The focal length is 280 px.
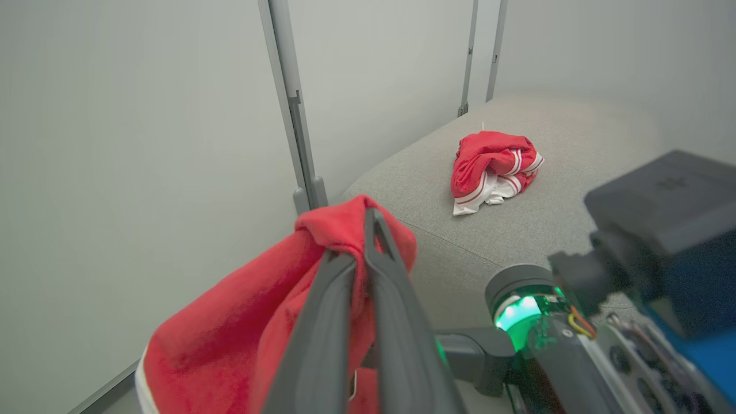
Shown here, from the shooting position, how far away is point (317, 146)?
840 millimetres

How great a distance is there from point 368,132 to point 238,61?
1.648ft

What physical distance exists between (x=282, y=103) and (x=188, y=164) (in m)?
0.263

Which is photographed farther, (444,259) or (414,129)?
(414,129)

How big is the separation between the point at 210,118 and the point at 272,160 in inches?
7.25

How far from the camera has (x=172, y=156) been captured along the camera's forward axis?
21.15 inches

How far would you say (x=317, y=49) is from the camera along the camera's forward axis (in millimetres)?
725

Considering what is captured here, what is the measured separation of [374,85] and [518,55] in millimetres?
757

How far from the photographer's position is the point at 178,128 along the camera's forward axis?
1.744 feet

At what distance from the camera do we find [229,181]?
648 millimetres

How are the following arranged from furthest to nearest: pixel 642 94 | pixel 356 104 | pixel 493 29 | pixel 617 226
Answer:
pixel 493 29
pixel 642 94
pixel 356 104
pixel 617 226

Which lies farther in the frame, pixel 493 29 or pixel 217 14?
pixel 493 29

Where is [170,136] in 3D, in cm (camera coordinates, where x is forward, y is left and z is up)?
(52.5, 37.6, 11.8)

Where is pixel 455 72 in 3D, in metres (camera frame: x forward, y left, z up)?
(1.336, -0.419, 0.604)

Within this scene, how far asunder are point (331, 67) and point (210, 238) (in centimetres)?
54.6

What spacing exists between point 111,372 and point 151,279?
213mm

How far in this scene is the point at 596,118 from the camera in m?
0.825

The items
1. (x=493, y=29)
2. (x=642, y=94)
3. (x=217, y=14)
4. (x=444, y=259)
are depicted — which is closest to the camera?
(x=444, y=259)

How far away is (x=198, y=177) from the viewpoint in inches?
23.18

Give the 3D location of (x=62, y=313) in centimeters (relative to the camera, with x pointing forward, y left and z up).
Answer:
(45.9, 53.7, -20.3)

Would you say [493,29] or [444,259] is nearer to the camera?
[444,259]

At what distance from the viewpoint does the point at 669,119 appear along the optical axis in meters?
0.975

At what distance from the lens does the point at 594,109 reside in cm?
90.7
